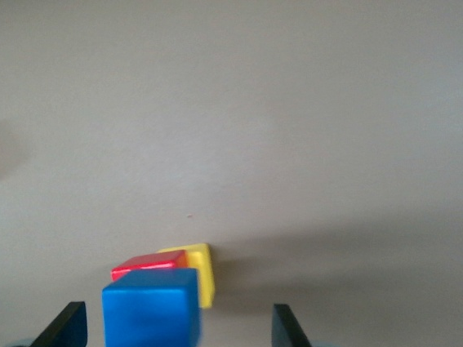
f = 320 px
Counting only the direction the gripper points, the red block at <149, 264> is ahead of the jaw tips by 77 millimeters.
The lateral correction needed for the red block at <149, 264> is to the left.
